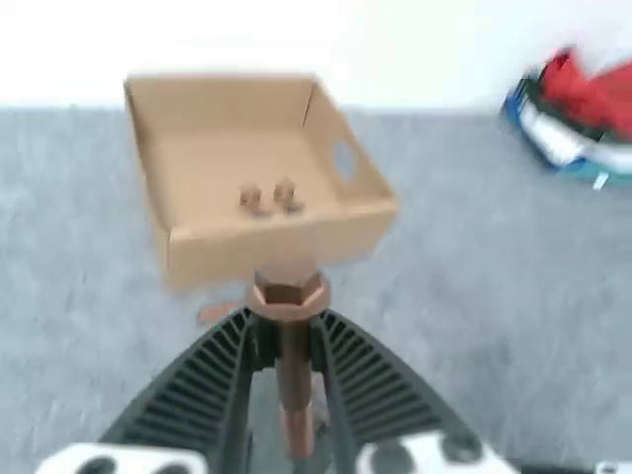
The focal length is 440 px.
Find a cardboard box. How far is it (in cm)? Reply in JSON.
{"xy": [213, 135], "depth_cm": 46.8}
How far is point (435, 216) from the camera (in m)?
0.483
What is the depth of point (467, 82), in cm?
61.1
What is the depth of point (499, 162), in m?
0.589
